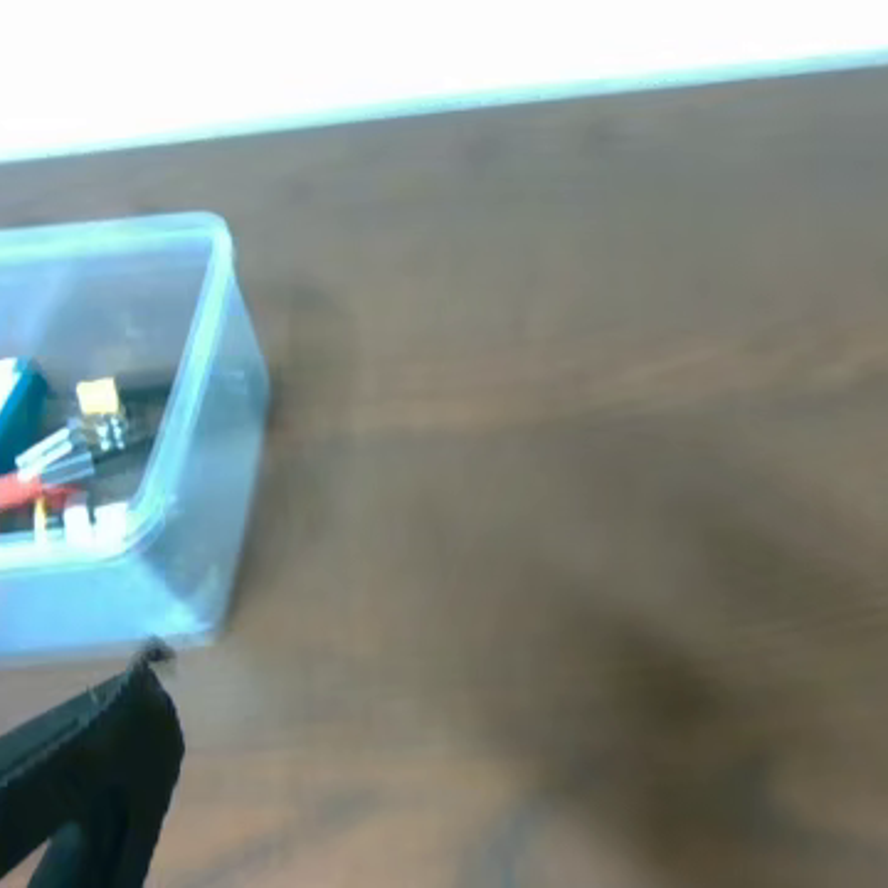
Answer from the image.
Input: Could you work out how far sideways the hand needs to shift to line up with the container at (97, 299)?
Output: Left: 0.234 m.
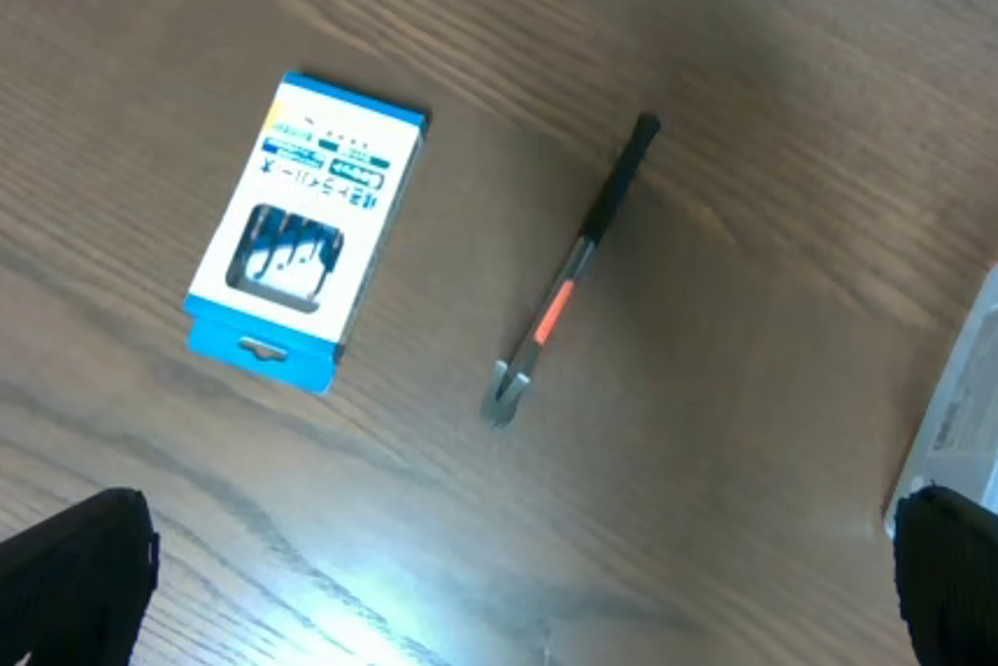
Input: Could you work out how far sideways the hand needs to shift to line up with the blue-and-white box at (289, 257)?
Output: Left: 0.118 m.
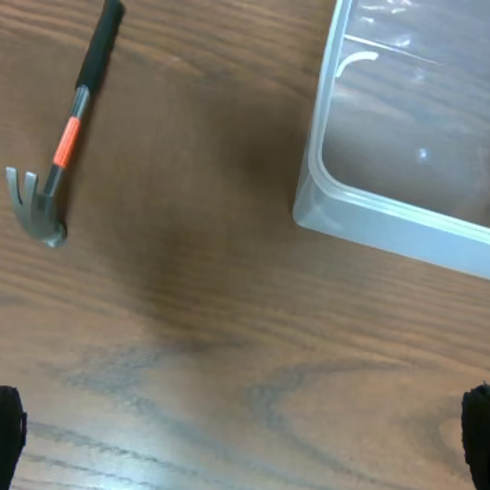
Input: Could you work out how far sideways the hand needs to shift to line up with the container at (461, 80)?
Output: Right: 0.172 m.
